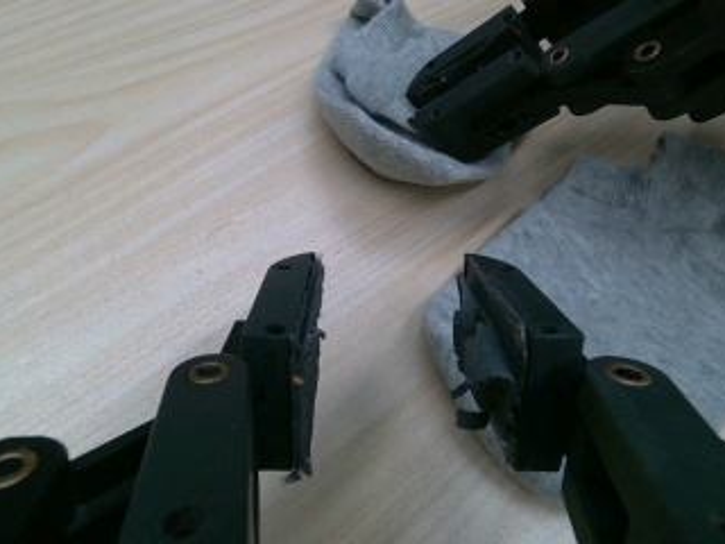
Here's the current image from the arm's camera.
Query: Estimate the distance from the camera to the flat grey sock @ (664, 273). Reply in plain English.
Result: The flat grey sock @ (664, 273) is at a depth of 16.1 cm.
Query: Estimate the distance from the camera to the spot at pixel (524, 323). Reply in plain English.
Result: The spot at pixel (524, 323) is at a depth of 7.8 cm.
Query: Estimate the distance from the camera to the spot at pixel (429, 443). Reply in plain English.
Result: The spot at pixel (429, 443) is at a depth of 12.7 cm.
Query: Estimate the distance from the camera to the spot at pixel (300, 148). Reply in plain English.
Result: The spot at pixel (300, 148) is at a depth of 17.1 cm.
